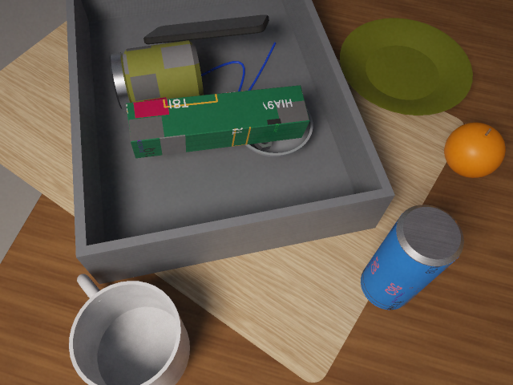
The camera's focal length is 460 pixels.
Determine whether the box near [216, 120] is positioned at a distance of less than 700 mm from the camera. True or false?

true

Which one is farther, camera-wise: the phone near [208, 29] or the can near [411, 256]? Answer in a sentence.

Given the phone near [208, 29] and the can near [411, 256], the farther one from the lens is the phone.

In this image, which is closer: the jar near [156, 73] or the spot at pixel [390, 43]? Answer in a sentence.

Depth-wise, of the jar near [156, 73] and the spot at pixel [390, 43], the nearer is the jar near [156, 73].

Give the 3D distance separating the phone near [208, 29] and the can near [411, 256]. Answer in a sentence.

The actual distance between the phone near [208, 29] and the can near [411, 256] is close to 360 mm.

